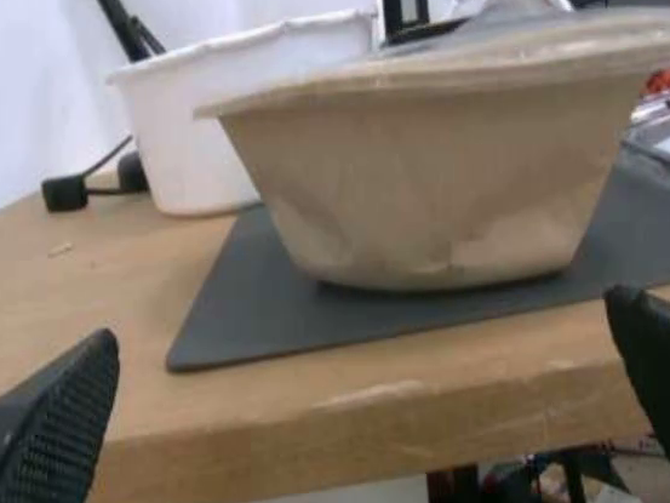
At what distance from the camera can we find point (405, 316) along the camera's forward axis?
0.211 m

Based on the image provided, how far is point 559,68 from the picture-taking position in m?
0.168

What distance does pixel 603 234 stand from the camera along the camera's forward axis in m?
0.246

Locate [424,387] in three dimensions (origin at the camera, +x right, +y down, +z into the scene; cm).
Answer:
(2.6, 3.0, 17.1)

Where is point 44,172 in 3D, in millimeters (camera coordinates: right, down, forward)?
(-409, -82, 821)

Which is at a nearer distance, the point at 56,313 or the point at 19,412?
the point at 19,412

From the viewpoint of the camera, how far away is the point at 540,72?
0.168m

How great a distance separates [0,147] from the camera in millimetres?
813

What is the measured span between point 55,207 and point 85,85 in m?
0.250

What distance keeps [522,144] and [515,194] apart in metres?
0.014

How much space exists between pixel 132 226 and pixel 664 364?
0.421 metres

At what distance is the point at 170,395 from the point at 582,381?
12.5 centimetres

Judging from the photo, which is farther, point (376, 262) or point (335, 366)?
point (376, 262)

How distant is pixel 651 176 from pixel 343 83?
0.185 m

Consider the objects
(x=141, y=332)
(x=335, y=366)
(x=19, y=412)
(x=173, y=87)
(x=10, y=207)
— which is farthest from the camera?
(x=10, y=207)

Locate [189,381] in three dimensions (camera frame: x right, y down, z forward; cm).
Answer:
(-4.9, 3.3, 19.8)

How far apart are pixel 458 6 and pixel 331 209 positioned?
56.7cm

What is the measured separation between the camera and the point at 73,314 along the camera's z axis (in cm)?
28.6

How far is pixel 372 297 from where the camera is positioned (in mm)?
231

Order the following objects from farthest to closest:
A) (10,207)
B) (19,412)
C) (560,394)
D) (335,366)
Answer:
(10,207) > (335,366) > (560,394) > (19,412)

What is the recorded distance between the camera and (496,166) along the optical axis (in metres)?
0.192

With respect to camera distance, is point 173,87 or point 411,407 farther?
point 173,87

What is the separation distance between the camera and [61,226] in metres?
0.526
